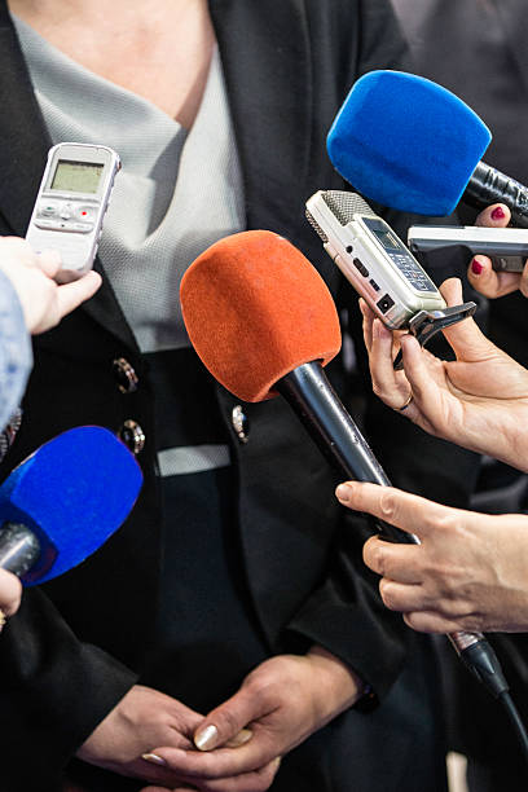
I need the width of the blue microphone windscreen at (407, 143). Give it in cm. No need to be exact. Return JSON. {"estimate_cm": 9}
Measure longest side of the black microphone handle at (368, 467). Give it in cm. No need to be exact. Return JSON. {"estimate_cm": 23}
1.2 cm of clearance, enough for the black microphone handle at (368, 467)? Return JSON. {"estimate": false}
